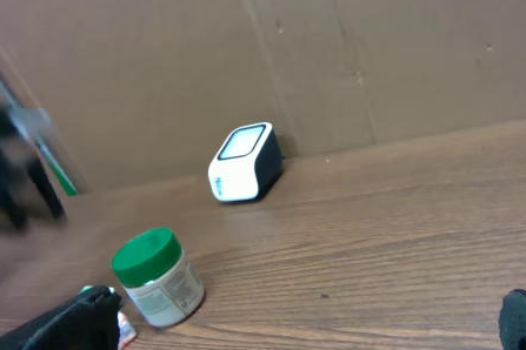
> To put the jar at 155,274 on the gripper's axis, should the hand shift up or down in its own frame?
down
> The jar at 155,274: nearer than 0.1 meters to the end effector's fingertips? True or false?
false
